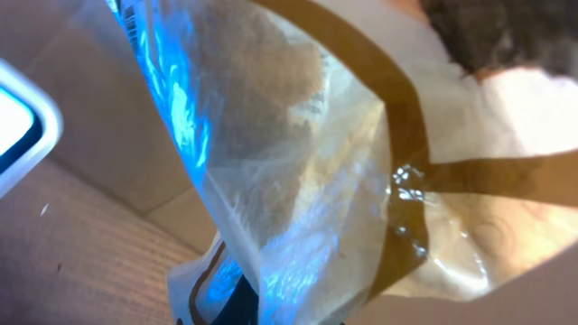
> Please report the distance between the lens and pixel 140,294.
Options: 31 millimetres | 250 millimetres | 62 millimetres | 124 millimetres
250 millimetres
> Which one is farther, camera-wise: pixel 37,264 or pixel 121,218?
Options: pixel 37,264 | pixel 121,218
pixel 121,218
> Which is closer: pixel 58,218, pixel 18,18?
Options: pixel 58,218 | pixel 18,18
pixel 18,18
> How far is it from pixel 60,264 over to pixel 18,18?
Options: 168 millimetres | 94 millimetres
168 millimetres
